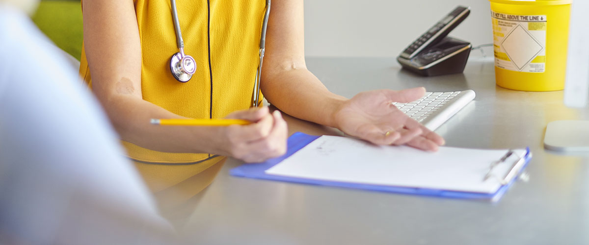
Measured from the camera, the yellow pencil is 80.0 centimetres away.
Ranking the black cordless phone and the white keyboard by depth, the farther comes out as the black cordless phone.
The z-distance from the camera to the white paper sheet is 85.7 centimetres.
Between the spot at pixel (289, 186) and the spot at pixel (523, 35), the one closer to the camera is the spot at pixel (289, 186).
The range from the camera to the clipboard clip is 83.4 centimetres.
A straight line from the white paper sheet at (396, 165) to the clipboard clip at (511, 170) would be 12.1 centimetres long.
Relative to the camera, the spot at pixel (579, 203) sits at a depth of 78.3 centimetres.
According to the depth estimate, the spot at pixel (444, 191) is 79.4 centimetres from the camera.
